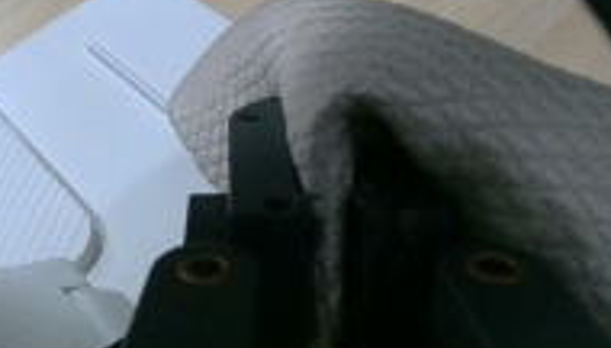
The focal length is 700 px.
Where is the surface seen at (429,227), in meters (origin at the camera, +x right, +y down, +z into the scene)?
(0.013, 0.006, 0.078)

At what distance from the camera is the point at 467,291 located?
69mm

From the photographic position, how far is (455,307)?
0.07 meters

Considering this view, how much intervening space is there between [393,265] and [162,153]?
0.429 ft

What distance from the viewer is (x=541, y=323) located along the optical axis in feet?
0.21

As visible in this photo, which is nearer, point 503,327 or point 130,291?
point 503,327

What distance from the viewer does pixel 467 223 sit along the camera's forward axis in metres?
0.09

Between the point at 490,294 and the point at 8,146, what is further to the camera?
the point at 8,146

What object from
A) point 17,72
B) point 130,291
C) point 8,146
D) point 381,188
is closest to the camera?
point 381,188

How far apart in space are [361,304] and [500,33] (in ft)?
0.55

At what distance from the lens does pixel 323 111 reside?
8.7cm

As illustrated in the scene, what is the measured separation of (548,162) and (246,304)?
39mm

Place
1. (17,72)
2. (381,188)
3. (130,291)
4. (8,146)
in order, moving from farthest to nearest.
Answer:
1. (17,72)
2. (8,146)
3. (130,291)
4. (381,188)

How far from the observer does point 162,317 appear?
63 mm

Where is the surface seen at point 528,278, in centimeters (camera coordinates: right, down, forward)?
(2.2, 1.0, 7.1)

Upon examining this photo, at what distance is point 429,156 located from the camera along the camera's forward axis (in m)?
0.09

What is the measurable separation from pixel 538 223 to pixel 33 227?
14.2cm

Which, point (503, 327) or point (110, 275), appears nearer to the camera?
point (503, 327)

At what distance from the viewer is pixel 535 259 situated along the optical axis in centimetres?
7.4

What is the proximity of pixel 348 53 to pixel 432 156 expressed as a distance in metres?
0.02

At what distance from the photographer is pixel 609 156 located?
83 millimetres

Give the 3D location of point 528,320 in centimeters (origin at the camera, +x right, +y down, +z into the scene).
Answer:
(2.0, 1.3, 6.5)
